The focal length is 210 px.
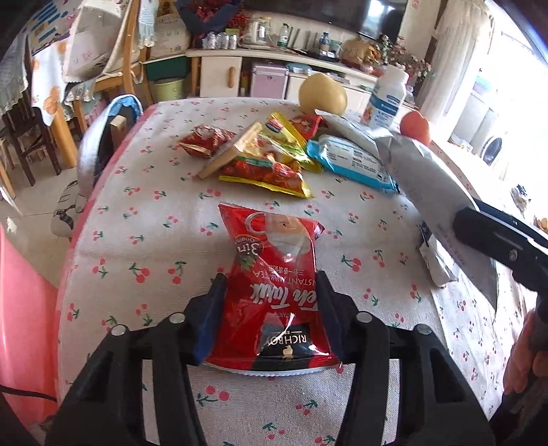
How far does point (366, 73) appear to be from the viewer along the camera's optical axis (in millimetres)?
1116

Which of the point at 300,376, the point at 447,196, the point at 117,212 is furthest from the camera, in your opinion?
the point at 117,212

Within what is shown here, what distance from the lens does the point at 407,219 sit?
196mm

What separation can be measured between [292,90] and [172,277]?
54.52 inches

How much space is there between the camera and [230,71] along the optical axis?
101.9 centimetres

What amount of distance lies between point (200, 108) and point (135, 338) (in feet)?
1.09

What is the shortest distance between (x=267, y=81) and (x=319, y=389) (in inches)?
54.51

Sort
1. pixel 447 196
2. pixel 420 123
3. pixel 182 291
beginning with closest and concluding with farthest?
pixel 447 196 → pixel 182 291 → pixel 420 123

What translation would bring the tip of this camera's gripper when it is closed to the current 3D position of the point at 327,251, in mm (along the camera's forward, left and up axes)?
(26, -44, 14)

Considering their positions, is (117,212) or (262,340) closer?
(262,340)

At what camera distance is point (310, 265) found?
4.59 inches

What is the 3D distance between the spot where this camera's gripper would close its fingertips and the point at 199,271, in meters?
0.05

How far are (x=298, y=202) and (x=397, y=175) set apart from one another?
99 millimetres

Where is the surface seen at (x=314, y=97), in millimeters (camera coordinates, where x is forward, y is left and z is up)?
(274, -67, 193)

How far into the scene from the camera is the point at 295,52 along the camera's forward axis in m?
1.05

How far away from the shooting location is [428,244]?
15.0cm

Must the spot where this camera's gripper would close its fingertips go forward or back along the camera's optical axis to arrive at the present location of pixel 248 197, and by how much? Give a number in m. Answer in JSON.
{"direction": "forward", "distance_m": 0.049}

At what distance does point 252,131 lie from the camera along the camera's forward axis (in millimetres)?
173

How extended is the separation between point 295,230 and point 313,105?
24.9cm

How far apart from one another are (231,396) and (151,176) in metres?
0.20

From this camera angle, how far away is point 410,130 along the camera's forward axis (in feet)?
1.05

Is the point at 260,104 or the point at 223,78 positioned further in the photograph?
the point at 223,78

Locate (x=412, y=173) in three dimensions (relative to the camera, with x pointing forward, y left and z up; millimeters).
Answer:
(87, -72, 26)

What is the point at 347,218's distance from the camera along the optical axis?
0.18 meters

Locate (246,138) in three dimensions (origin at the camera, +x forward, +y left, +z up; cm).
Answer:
(16.4, 2.0, 7.1)

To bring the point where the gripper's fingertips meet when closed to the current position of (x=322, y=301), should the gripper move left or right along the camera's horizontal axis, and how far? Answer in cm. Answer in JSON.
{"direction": "right", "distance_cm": 2.6}

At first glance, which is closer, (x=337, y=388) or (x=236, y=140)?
(x=337, y=388)
